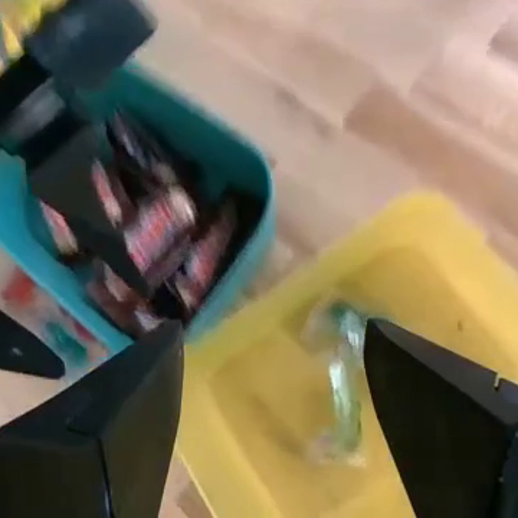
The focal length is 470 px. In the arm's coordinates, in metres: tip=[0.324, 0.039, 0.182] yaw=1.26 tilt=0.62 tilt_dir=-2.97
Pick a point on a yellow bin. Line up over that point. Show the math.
Yellow bin: at (415, 268)
Spot straight below the gripper: (350, 343)
Error right in the image ≈ 0.041 m
Error up in the image ≈ 0.047 m
Image right, in the arm's axes = (cos(yaw), sin(yaw)) = (cos(1.26), sin(1.26)) = (0.306, 0.952)
Image up, in the arm's axes = (-sin(yaw), cos(yaw)) = (-0.952, 0.306)
Move = error right × image right + error up × image up = 0.041 × (0.306, 0.952) + 0.047 × (-0.952, 0.306) = (-0.032, 0.053) m
New position = tip + move = (0.324, 0.039) + (-0.032, 0.053) = (0.292, 0.092) m
Distance to move = √((-0.032)² + 0.053²) = 0.062 m
Lined up before the move (within 0.02 m)? 0.062 ≥ 0.02, so no
